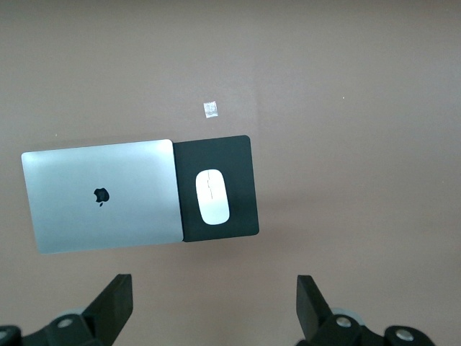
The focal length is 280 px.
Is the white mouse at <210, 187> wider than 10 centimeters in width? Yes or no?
no
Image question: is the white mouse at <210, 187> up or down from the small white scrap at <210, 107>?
down
